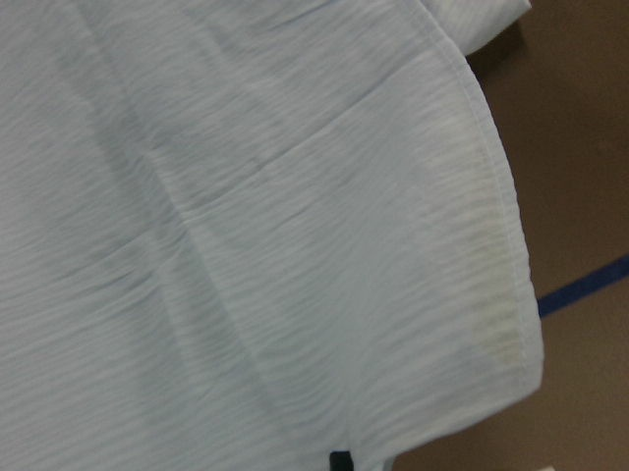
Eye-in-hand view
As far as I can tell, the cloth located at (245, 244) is 0.248m from the camera.
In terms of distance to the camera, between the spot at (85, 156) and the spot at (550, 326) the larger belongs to the spot at (85, 156).
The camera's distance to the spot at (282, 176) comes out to 0.245m.
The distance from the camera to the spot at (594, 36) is 0.220m.
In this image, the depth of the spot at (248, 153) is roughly 0.247m.
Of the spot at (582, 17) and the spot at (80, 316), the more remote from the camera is the spot at (80, 316).
